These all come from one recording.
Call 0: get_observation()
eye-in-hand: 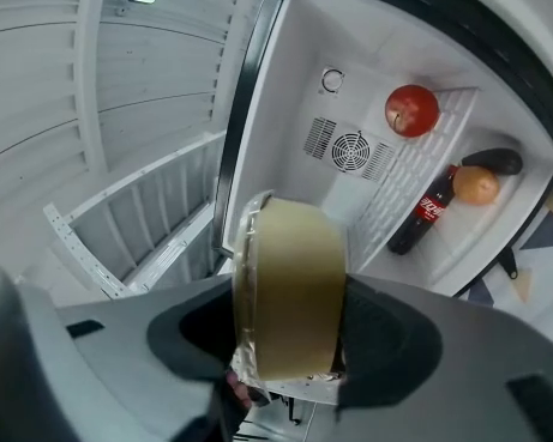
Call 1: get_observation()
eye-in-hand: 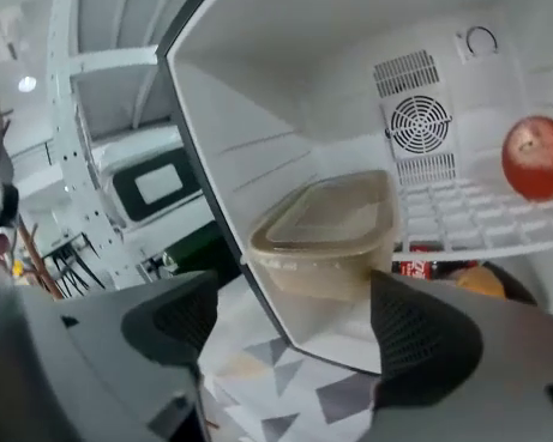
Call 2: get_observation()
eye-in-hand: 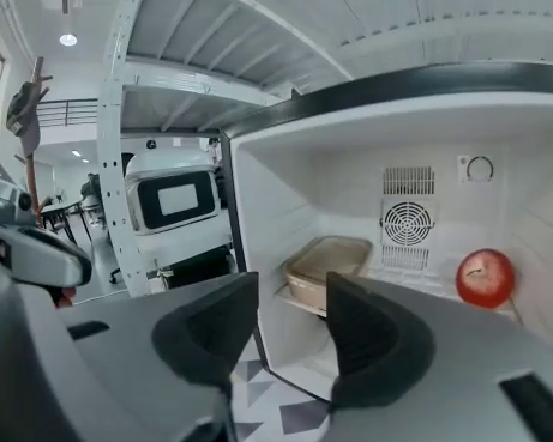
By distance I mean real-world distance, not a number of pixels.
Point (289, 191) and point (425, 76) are 237 mm apart.
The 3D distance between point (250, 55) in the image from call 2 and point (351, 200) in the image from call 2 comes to 1046 mm.
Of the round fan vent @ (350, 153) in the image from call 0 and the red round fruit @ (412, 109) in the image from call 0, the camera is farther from the round fan vent.
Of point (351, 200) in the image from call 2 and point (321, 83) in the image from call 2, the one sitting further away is point (321, 83) in the image from call 2.
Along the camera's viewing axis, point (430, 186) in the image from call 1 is 204 mm out.
